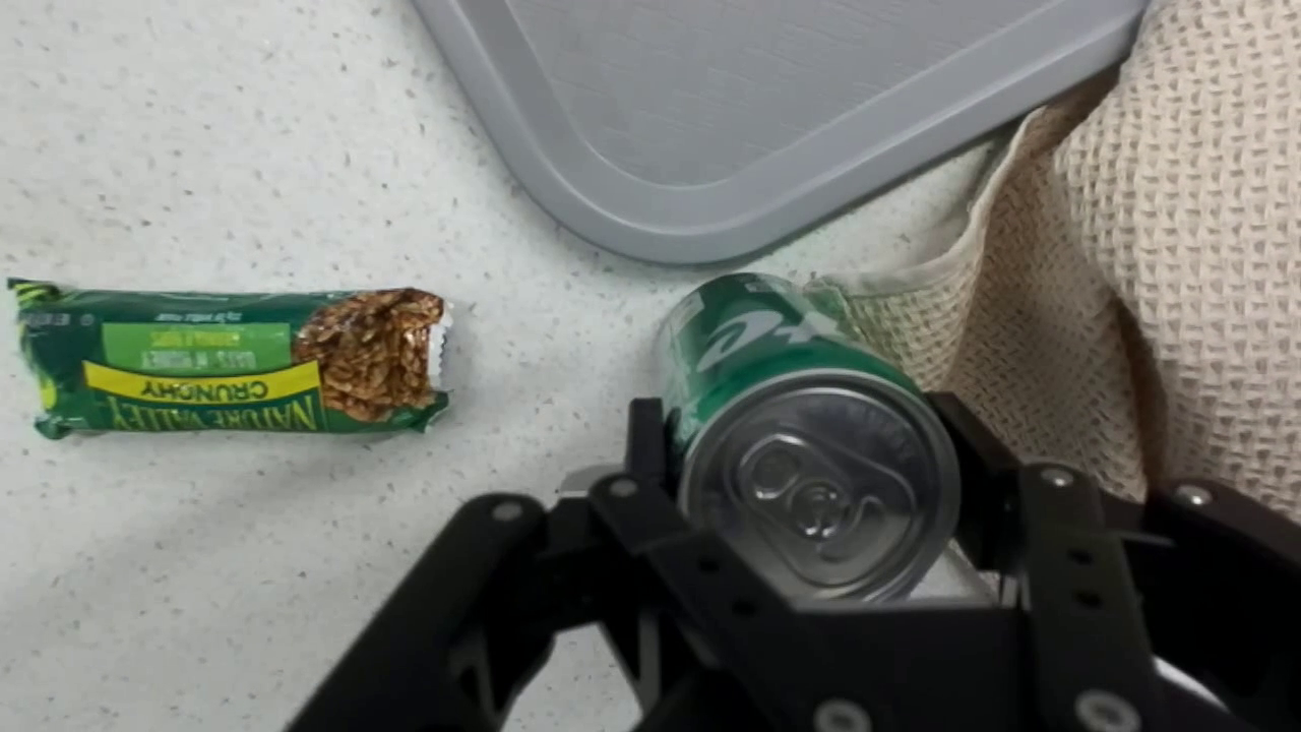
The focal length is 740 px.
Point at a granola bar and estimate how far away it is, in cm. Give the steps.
Pixel: (235, 362)
Edge pixels: (26, 359), (441, 368)
Apparent size = sqrt((441 - 26)^2 + (368 - 359)^2) = 415 px
Real size: about 11.9 cm
Depth = focal length * real size / apparent size = 740 * 11.9 / 415 = 21.2 cm
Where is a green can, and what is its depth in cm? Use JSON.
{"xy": [814, 447], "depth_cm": 14.2}
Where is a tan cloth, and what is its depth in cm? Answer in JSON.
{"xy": [1188, 254], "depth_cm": 16.0}
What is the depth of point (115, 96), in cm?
21.3
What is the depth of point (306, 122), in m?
0.216
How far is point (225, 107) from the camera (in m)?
0.215
